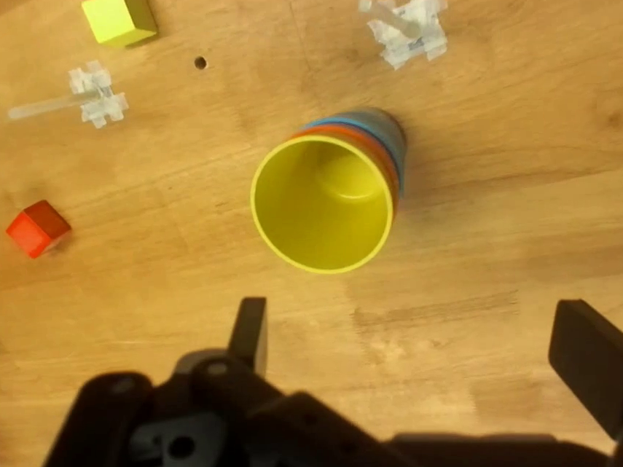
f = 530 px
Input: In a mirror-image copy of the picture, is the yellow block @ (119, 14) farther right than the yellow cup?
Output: Yes
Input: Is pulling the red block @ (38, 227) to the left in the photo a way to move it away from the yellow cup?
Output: Yes
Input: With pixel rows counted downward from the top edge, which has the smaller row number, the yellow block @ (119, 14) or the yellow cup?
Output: The yellow block
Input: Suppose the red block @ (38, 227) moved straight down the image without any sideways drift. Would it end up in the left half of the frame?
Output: Yes
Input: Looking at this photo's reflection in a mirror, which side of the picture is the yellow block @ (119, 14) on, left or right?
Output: Right
